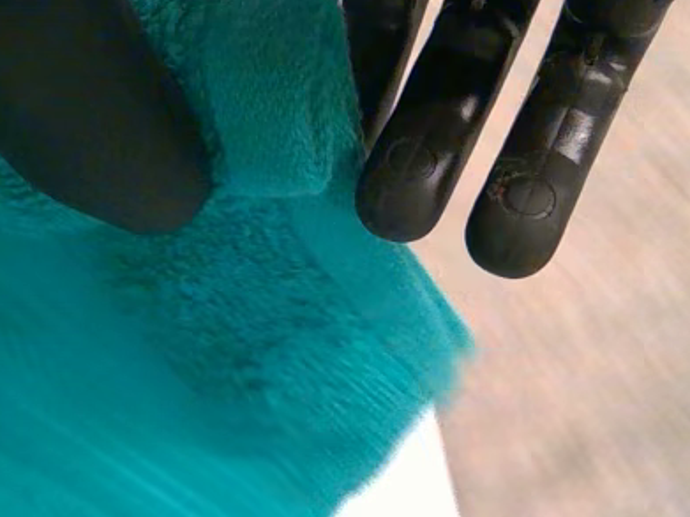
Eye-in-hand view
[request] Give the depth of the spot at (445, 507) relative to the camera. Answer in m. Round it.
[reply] ~0.59 m.
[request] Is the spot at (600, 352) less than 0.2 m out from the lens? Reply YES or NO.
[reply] NO.
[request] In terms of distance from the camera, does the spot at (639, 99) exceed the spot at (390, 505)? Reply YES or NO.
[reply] YES.
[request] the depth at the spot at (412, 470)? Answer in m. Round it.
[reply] ~0.55 m.
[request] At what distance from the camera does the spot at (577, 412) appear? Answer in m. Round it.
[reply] ~0.59 m.
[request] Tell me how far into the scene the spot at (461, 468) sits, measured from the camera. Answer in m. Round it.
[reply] ~0.62 m.
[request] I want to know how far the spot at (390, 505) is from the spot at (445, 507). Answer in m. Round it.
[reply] ~0.12 m.
